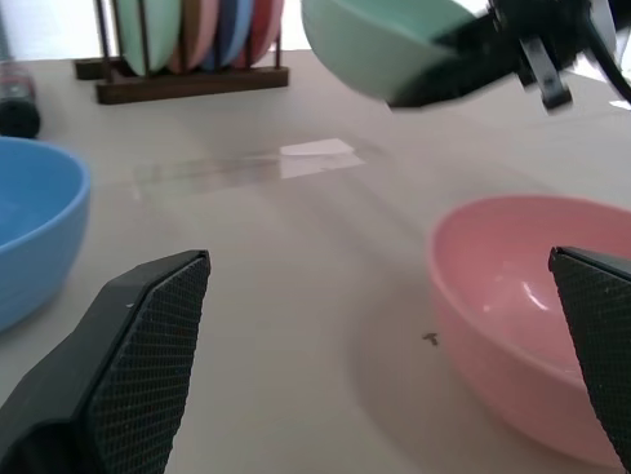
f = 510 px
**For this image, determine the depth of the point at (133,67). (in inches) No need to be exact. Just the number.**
21

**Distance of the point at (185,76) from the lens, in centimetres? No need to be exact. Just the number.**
52

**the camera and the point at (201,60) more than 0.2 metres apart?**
yes

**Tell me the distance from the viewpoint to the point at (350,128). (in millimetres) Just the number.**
469

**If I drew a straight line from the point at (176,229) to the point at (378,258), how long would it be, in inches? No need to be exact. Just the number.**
5

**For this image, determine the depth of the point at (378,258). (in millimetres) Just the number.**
277

